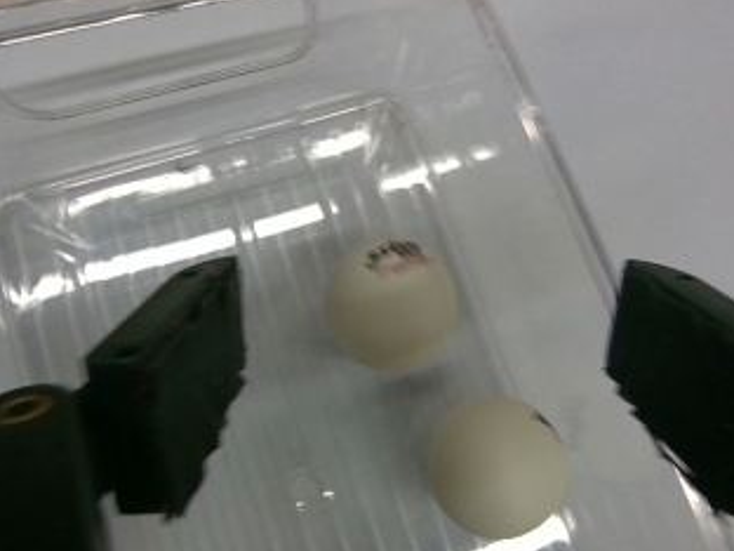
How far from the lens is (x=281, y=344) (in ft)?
0.569

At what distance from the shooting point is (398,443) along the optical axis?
0.169 meters

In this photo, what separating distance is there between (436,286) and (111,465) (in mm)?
110

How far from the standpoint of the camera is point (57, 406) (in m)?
0.065

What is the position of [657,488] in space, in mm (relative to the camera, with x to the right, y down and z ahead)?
(101, 74, 174)

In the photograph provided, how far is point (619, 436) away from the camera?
0.177 meters

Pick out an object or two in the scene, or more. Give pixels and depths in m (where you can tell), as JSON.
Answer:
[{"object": "plain ball", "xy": [495, 465], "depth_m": 0.139}, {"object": "tray", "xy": [154, 213], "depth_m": 0.179}, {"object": "printed ball", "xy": [389, 302]}]

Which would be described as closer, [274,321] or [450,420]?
[450,420]

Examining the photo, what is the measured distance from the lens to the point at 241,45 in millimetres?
194

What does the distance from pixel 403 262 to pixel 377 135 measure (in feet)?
0.193

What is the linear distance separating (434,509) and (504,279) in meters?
0.083

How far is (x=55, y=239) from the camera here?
0.174 m

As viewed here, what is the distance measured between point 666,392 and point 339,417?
0.359 feet

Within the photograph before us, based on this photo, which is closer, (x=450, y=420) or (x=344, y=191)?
(x=450, y=420)

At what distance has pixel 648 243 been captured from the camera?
193mm

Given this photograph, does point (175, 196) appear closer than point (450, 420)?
No

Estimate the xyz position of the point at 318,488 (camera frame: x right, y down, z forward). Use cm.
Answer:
(-1.5, 6.9, 16.5)

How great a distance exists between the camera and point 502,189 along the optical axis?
0.628ft
